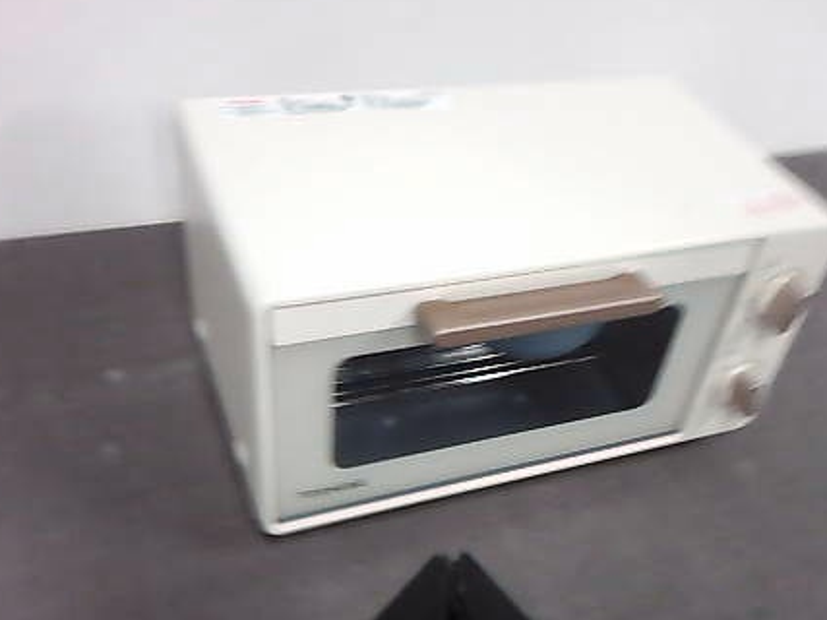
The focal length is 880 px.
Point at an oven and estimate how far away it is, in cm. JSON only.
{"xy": [494, 289], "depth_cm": 44.8}
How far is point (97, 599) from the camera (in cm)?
50.6
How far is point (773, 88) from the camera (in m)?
0.948
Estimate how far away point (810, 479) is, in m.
0.655
